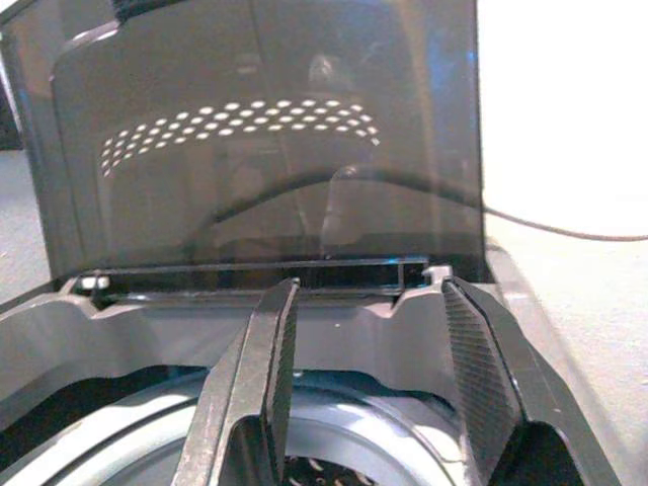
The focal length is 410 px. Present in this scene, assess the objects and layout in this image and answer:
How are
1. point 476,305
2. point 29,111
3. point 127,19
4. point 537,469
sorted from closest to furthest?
point 537,469 → point 476,305 → point 127,19 → point 29,111

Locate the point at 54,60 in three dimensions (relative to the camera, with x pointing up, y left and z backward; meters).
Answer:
(0.163, 0.251, -0.379)

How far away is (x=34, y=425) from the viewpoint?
38.8cm

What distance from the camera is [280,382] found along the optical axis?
0.257 ft

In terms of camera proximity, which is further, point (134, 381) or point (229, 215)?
point (134, 381)

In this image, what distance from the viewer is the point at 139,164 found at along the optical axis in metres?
0.391

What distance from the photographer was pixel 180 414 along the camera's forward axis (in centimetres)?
44.1

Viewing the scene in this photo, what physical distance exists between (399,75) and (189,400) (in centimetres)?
38.8

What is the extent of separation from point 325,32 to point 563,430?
1.037ft

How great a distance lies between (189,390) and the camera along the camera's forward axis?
1.450ft

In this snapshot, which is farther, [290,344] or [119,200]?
[119,200]

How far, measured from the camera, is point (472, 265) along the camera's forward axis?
328mm

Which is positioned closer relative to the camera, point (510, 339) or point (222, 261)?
point (510, 339)

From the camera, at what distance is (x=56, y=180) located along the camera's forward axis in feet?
1.347

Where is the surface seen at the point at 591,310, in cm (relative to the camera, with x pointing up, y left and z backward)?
(-9.0, -32.0, -48.7)

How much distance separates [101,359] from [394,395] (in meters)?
0.294

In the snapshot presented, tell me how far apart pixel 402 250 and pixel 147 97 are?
26.5 centimetres

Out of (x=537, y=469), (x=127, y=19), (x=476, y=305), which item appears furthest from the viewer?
(x=127, y=19)

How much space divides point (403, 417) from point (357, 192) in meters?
0.201

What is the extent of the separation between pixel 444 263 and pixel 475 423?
0.259 m

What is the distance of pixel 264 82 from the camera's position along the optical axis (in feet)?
1.115

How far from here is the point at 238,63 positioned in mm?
340

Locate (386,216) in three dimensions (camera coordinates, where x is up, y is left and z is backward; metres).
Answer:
(0.016, -0.052, -0.343)
